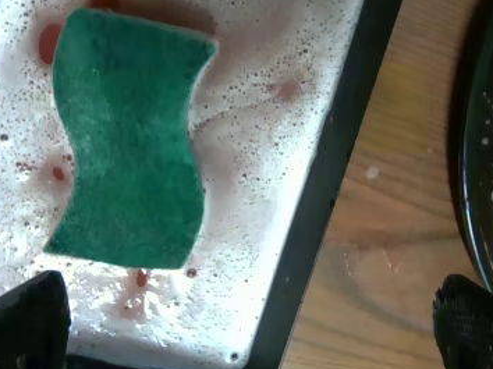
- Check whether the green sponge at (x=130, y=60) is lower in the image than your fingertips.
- No
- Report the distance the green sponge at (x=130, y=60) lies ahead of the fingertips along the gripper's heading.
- Approximately 13.3 centimeters
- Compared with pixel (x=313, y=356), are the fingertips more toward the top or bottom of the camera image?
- Top
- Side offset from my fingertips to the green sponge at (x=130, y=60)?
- Left: 5.6 centimeters
